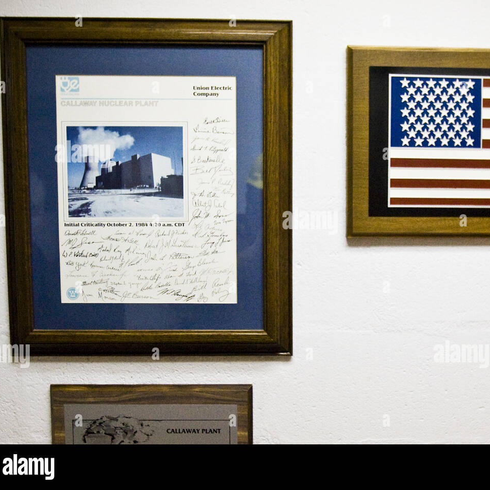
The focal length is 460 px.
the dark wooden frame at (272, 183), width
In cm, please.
35.3
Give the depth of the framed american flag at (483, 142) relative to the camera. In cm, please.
57.7
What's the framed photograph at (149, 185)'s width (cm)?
35.2
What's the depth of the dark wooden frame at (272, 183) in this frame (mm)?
570
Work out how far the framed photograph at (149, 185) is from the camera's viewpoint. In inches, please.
22.5
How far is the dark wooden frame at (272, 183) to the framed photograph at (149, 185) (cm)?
15.1
